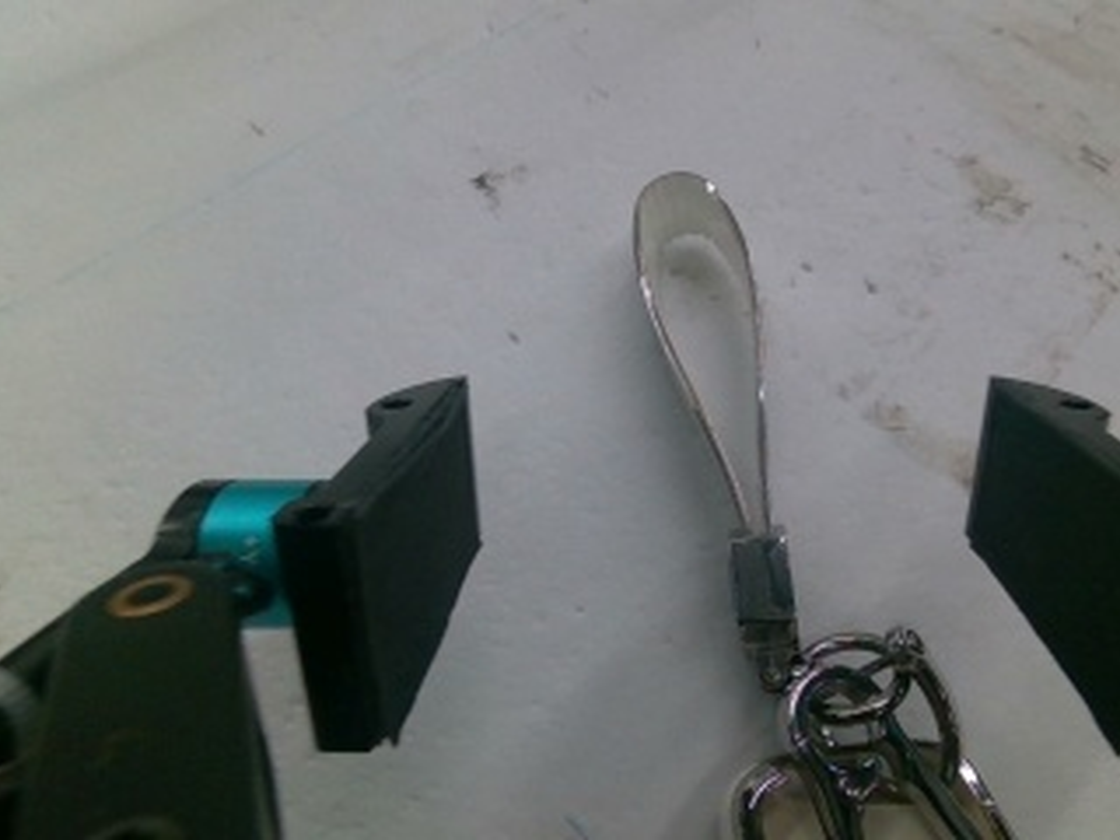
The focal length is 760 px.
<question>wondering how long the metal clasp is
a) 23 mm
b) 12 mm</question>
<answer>a</answer>
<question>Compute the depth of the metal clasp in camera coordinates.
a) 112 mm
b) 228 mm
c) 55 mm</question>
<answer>a</answer>
